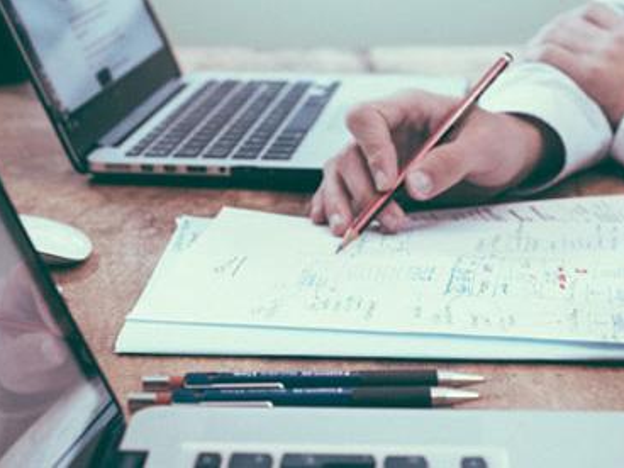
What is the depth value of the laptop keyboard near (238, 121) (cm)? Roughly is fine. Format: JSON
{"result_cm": 94}
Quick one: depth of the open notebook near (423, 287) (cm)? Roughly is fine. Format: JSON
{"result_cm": 70}
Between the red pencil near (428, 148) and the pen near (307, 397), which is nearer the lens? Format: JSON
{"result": "pen"}
